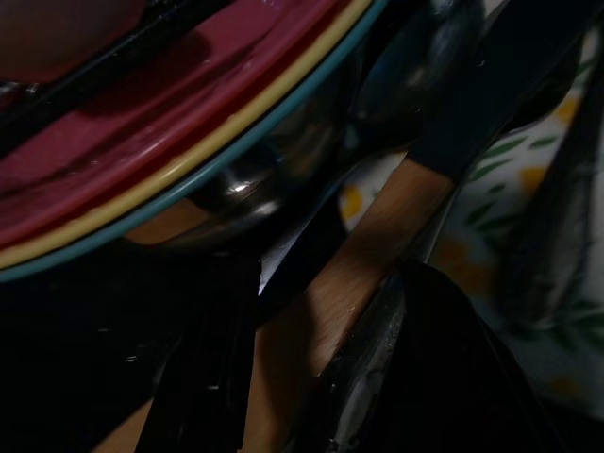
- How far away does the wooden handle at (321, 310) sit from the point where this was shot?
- ~111 mm
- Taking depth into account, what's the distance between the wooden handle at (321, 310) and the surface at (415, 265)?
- ~30 mm
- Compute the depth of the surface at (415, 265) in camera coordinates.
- ~103 mm
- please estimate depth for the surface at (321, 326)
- ~109 mm
